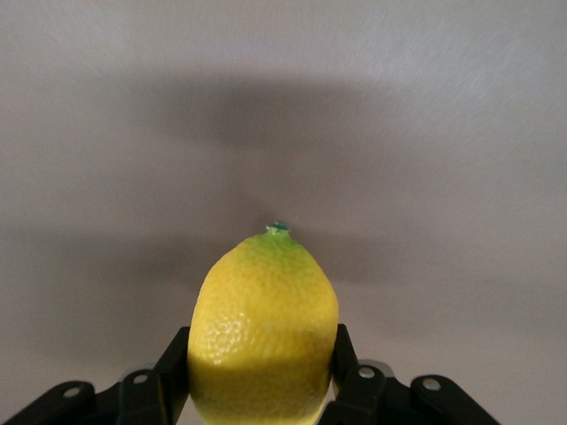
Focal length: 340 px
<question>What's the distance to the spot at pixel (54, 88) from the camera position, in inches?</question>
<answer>7.7 inches</answer>
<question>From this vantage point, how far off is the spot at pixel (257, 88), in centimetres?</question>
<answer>18.2 centimetres</answer>
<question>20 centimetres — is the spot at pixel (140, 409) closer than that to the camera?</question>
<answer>yes</answer>
